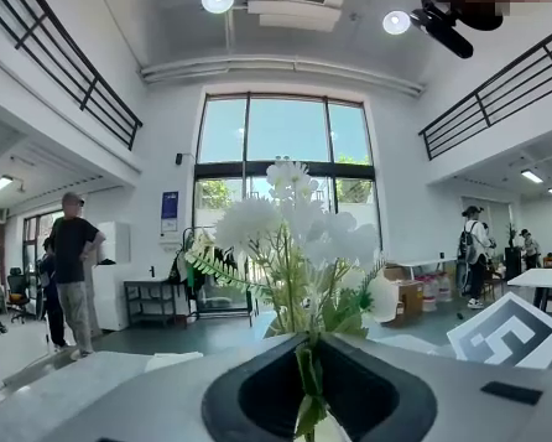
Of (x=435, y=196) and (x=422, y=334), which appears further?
(x=435, y=196)

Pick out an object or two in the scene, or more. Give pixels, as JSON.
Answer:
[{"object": "flower stems", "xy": [306, 383]}]

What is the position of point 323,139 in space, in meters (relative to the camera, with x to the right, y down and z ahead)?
(0.805, -1.472, 3.138)

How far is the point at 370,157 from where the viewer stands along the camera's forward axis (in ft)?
10.037

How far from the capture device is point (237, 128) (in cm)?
317.6

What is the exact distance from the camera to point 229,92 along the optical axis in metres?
3.244

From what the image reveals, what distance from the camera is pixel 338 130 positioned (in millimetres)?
3171

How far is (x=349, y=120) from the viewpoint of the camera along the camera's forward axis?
3223mm

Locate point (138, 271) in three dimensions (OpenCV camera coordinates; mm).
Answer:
(-2141, 710, 2532)

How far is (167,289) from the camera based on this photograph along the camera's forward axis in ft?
7.995

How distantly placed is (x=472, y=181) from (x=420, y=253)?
2.333 meters

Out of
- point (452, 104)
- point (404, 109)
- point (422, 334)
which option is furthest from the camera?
point (404, 109)

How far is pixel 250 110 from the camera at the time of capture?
127.41 inches

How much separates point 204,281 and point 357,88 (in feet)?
14.070

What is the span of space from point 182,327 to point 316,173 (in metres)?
3.021

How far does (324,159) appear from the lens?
3.067 metres

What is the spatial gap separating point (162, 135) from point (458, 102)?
193.67 inches

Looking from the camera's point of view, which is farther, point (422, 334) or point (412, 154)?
point (412, 154)
